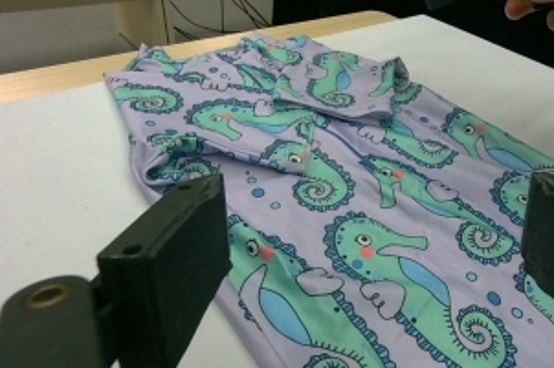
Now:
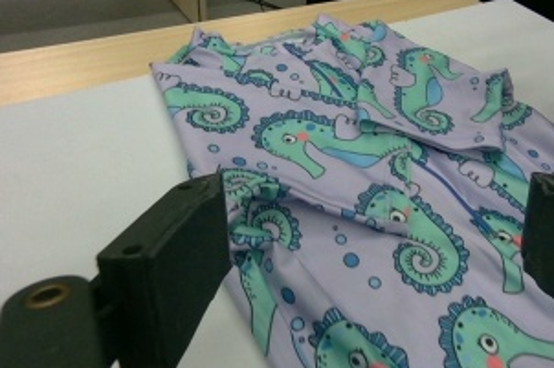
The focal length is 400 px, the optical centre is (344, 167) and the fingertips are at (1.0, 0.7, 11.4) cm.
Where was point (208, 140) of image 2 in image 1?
[146, 118]
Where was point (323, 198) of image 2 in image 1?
[234, 148]
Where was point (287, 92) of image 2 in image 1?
[215, 85]
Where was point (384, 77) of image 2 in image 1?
[300, 72]
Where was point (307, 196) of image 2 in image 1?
[220, 146]
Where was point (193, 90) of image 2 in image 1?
[138, 88]
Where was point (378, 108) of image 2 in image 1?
[290, 92]
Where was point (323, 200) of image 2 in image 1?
[234, 149]
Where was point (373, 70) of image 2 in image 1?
[291, 68]
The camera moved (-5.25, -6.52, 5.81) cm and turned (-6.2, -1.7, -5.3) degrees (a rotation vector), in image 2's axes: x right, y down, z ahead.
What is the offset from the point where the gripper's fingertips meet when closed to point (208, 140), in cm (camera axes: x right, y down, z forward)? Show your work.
In image 1: (146, 118)
Lens distortion: small
Without the rotation = (146, 118) rotated by (6.2, 1.7, 5.3) degrees = (164, 57)
Disparity in y = 57 − 140 = -83 px
Pixels from centre = 57 − 167 = -110 px
Depth = (focal length × move down − pixels from centre × move ahead) / disparity = (400 × (-6.52) − (-110) × 5.81) / (-83) = (-2608 − (-639.1)) / (-83) = -1968.9 / (-83) = 23.7 cm
Right of the camera = (x − centre x) × depth / focal length = (208 − 344) × 23.7 / 400 = -8.1 cm
Down from the camera = (y − centre y) × depth / focal length = (140 − 167) × 23.7 / 400 = -1.6 cm
Offset = (right, down, depth) − fingertips = (-8.1, -1.6, 23.7) − (1.0, 0.7, 11.4) = (-9.1, -2.3, 12.3) cm
Between the fingers? no
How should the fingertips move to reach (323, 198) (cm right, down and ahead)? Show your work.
In image 1: (234, 148)
Lens distortion: small
Without the rotation = (234, 148) rotated by (6.2, 1.7, 5.3) degrees = (250, 95)
Disparity in y = 95 − 198 = -103 px
Pixels from centre = 95 − 167 = -72 px
Depth = (focal length × move down − pixels from centre × move ahead) / disparity = (400 × (-6.52) − (-72) × 5.81) / (-103) = (-2608 − (-418.32)) / (-103) = -2189.68 / (-103) = 21.3 cm
Right of the camera = (x − centre x) × depth / focal length = (323 − 344) × 21.3 / 400 = -1.1 cm
Down from the camera = (y − centre y) × depth / focal length = (198 − 167) × 21.3 / 400 = 1.7 cm
Offset = (right, down, depth) − fingertips = (-1.1, 1.7, 21.3) − (1.0, 0.7, 11.4) = (-2.1, 1.0, 9.9) cm
Between the fingers? no
